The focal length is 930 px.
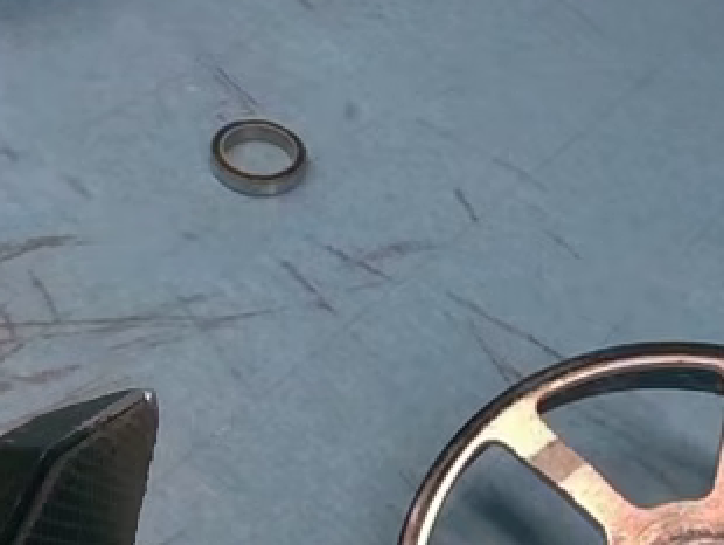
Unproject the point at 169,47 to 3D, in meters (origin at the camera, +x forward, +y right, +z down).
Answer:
(0.226, -0.047, -0.054)

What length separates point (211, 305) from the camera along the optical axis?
0.177m

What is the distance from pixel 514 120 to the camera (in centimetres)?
23.3

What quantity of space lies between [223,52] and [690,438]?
0.140 meters

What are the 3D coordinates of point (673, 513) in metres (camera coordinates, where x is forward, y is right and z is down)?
(0.129, 0.044, 0.034)

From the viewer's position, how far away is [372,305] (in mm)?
185

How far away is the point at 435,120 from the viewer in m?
0.227

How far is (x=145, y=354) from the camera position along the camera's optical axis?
0.548 feet

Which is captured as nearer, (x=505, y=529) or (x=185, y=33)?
(x=505, y=529)

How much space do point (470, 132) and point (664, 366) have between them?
0.095 m

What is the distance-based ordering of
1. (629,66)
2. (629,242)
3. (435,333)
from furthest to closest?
(629,66)
(629,242)
(435,333)

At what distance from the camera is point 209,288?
18.0 centimetres

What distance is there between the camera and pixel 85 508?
3.12 inches

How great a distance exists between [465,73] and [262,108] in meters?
0.057

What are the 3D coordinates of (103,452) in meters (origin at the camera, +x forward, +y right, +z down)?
(0.084, -0.024, 0.017)

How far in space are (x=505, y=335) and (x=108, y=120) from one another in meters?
0.099

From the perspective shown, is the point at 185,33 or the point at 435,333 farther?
the point at 185,33

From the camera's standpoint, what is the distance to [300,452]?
0.160 metres

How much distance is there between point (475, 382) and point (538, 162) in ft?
0.230

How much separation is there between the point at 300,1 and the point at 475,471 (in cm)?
14.2

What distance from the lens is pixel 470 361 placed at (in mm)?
180

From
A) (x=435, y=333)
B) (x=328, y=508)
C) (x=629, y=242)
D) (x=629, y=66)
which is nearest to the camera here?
(x=328, y=508)
